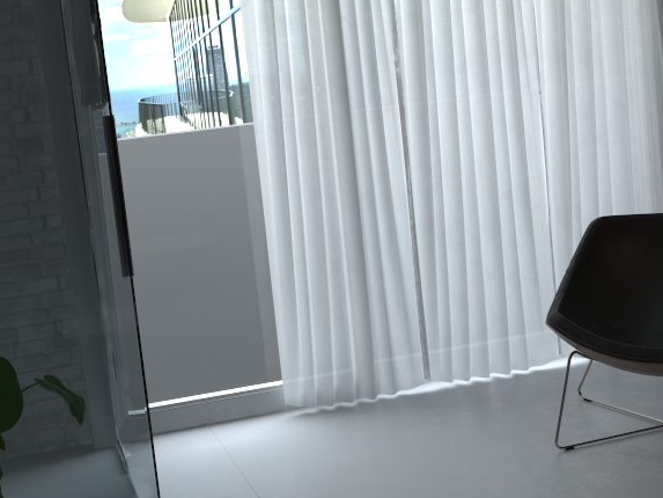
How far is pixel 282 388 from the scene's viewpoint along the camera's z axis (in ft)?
13.7

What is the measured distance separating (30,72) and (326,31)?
1.67 m

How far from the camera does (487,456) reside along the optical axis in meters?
3.50

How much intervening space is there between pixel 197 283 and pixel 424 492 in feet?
4.33

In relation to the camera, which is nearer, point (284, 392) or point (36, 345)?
point (36, 345)

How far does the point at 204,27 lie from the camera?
396cm

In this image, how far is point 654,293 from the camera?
12.5 feet

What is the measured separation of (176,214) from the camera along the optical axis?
13.1 feet

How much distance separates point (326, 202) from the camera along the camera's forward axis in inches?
161

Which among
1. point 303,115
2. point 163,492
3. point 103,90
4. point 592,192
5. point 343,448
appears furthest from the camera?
point 592,192

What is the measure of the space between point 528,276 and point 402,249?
0.57 metres

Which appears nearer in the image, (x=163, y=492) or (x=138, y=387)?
(x=138, y=387)

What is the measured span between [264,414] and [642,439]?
4.76 ft

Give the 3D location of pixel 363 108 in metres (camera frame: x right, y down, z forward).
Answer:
(0.13, -0.55, 4.05)

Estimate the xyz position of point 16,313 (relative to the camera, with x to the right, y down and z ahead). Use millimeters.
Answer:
(-830, 170, 2638)

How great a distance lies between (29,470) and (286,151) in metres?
1.77

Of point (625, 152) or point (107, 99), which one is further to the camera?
point (625, 152)

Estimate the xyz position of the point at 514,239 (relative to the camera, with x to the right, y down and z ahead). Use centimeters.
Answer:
(75, -4, 432)

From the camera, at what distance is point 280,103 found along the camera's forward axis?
390cm

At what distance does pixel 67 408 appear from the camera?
2.71 metres

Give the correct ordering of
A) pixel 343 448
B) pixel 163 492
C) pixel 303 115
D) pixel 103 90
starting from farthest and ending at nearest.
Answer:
1. pixel 303 115
2. pixel 343 448
3. pixel 163 492
4. pixel 103 90

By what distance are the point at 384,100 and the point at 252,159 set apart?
58cm

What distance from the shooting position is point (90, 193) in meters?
2.66
